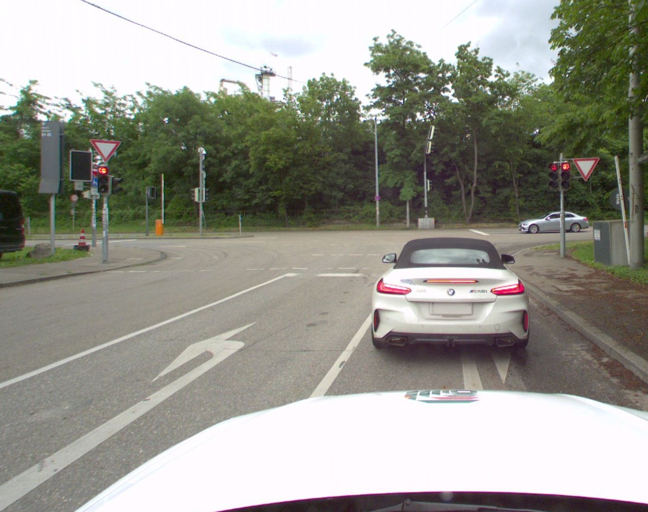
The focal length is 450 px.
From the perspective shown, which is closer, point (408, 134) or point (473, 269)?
point (473, 269)

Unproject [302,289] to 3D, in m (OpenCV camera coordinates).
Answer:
(-0.36, 0.70, 10.08)

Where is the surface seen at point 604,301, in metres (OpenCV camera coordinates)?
(4.74, 0.80, 6.76)

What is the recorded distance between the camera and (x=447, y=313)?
462 centimetres

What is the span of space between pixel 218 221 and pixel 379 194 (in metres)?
14.9

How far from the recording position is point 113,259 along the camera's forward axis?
736 inches

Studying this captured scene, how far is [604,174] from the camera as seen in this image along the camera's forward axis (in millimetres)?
34873

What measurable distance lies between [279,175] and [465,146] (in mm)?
17278

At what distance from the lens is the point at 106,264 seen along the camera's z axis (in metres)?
17.1

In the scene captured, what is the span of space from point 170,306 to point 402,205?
33.9m

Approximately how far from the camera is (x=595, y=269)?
10.4m

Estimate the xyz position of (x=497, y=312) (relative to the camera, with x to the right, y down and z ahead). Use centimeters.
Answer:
(182, 60, 444)

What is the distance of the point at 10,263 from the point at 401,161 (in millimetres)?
29611

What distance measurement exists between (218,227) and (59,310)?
116ft

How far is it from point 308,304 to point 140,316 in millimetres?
2598

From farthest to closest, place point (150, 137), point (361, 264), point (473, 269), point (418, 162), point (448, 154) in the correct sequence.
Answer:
point (150, 137), point (418, 162), point (448, 154), point (361, 264), point (473, 269)

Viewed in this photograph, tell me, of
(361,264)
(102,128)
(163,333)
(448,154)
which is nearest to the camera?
(163,333)

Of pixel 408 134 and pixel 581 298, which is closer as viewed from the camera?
pixel 581 298

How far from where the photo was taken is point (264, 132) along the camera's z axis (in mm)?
37314

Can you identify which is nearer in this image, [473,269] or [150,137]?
[473,269]

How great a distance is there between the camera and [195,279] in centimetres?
1277

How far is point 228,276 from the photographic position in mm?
12982

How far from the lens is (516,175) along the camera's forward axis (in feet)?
120
